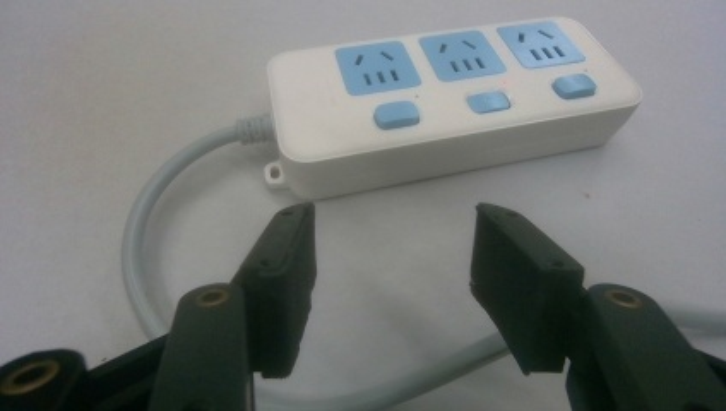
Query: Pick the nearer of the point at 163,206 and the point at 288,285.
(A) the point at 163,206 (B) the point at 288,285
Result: (B) the point at 288,285
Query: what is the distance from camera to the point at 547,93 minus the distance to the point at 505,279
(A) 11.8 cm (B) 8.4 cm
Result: (B) 8.4 cm
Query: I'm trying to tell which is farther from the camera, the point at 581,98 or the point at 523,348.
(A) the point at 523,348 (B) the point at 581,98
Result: (B) the point at 581,98
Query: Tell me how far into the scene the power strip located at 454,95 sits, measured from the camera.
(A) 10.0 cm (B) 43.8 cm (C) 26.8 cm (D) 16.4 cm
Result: (D) 16.4 cm
